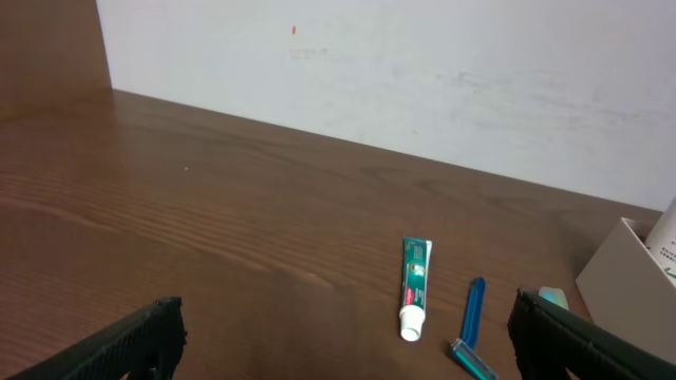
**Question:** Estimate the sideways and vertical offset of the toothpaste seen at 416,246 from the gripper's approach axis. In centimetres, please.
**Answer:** 8.2 to the right, 14.6 down

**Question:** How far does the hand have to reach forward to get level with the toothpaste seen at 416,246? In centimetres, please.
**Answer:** 23.7

